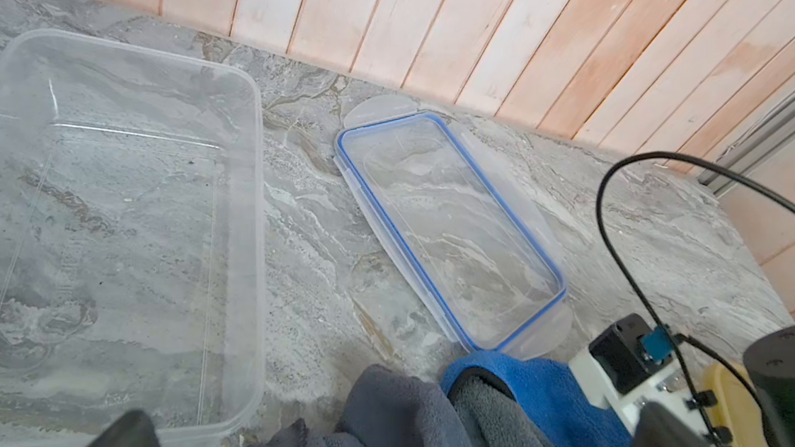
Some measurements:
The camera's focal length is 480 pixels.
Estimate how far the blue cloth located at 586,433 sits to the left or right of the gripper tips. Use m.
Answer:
right 0.134 m
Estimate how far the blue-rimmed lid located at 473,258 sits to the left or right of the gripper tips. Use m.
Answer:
right 0.070 m
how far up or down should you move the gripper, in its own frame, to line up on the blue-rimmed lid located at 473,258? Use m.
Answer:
down 0.188 m
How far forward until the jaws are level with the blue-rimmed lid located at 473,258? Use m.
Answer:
0.290 m
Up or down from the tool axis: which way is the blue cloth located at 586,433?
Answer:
down
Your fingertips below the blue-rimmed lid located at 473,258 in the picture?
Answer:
yes
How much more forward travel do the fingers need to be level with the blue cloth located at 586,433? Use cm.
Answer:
15.5 cm
